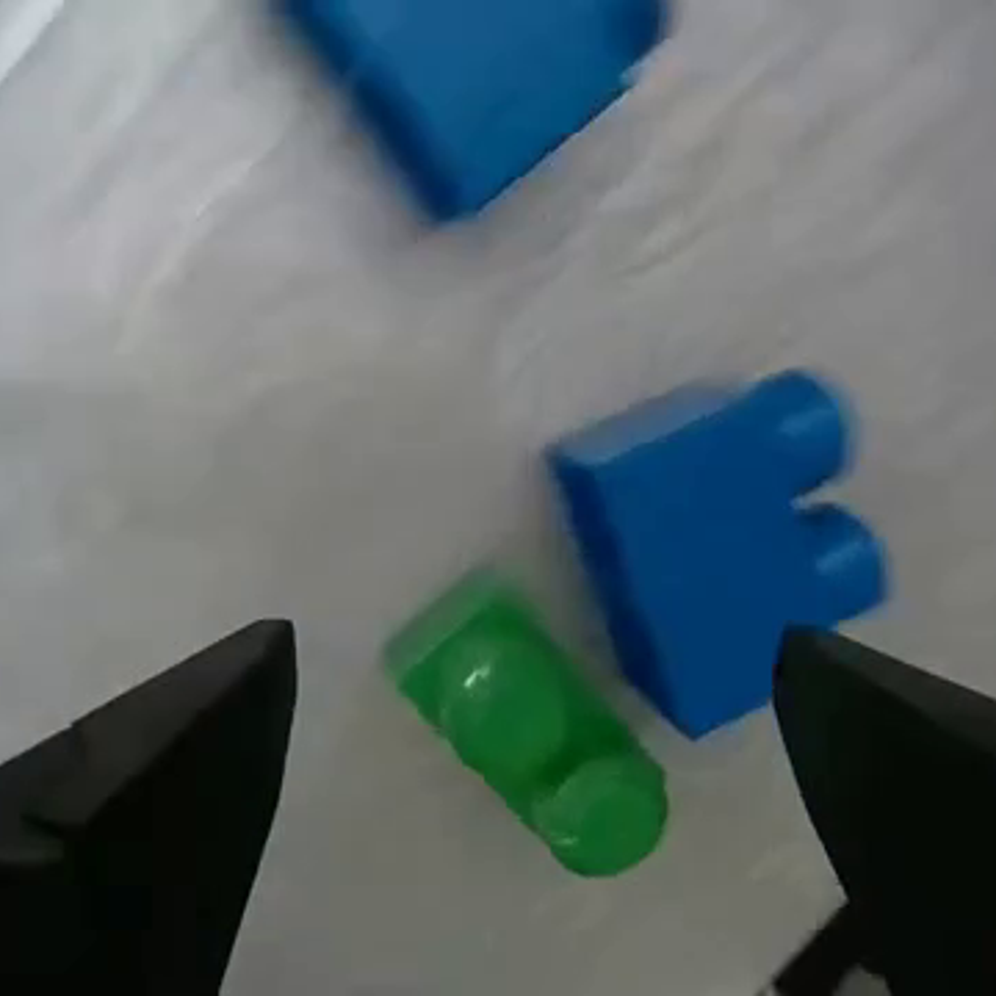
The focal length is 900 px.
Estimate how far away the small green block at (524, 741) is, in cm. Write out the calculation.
Real size: about 3.0 cm
Edges: (482, 776), (593, 686)
Size in the image = sqrt((593 - 482)^2 + (776 - 686)^2) = 143 px
Distance = focal length * real size / size in the image = 900 * 3.0 / 143 = 18.9 cm
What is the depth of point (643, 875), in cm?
23.7
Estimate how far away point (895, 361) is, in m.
0.216
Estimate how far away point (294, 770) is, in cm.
21.0
